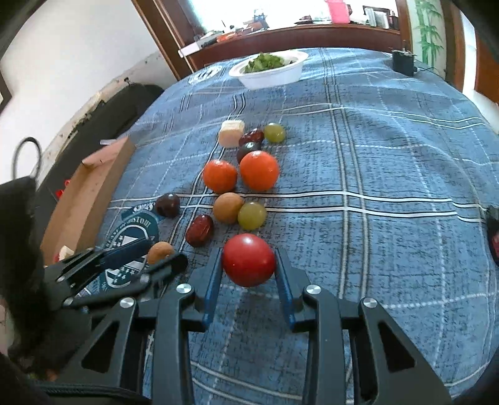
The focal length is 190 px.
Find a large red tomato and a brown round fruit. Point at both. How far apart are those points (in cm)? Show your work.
Large red tomato: pixel (248, 260), depth ≈ 10.6 cm
Brown round fruit: pixel (227, 206), depth ≈ 15.4 cm
Difference in the image plane ≈ 3.5 cm
Depth difference = 15.4 - 10.6 = 4.8 cm
Total distance = √(difference in the image plane² + depth difference²) = √(3.5² + 4.8²) = 5.9 cm
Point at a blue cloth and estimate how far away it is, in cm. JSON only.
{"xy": [389, 160], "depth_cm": 14.5}
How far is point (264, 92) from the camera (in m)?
0.28
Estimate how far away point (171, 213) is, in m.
0.19
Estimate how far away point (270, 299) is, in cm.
11.8
